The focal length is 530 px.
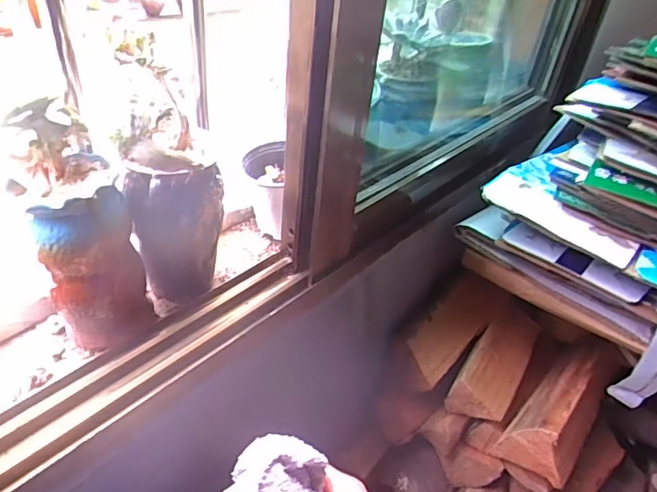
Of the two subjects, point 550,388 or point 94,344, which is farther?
point 550,388

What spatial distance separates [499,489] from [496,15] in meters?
0.708

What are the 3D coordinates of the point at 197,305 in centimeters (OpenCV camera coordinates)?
(-12.0, 5.5, 49.0)

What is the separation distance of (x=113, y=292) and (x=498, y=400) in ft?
1.634

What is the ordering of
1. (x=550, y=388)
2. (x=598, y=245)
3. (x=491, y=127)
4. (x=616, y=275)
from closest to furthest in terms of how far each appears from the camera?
(x=616, y=275) < (x=598, y=245) < (x=550, y=388) < (x=491, y=127)

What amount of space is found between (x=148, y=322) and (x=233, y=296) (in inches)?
3.21

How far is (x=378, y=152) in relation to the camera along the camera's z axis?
0.615 m

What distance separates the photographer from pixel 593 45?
2.678ft

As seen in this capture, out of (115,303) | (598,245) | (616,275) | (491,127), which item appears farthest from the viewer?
(491,127)

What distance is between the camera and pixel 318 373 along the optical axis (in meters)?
0.628

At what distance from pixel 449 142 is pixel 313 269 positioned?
0.936ft

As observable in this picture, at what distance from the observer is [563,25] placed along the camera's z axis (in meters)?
0.748

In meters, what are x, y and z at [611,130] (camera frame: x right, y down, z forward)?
(0.311, -0.127, 0.585)

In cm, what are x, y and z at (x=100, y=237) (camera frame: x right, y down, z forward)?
(-16.8, -0.7, 39.3)

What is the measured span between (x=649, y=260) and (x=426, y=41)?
0.329 meters

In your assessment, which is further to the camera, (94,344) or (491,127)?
(491,127)

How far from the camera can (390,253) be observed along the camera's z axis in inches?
24.47

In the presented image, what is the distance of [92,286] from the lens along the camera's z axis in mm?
405

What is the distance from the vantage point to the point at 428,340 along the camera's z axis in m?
0.688

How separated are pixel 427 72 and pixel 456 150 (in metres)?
0.118

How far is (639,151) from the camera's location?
60.5 centimetres

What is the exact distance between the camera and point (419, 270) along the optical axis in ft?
2.201

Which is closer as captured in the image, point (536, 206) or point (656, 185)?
point (656, 185)
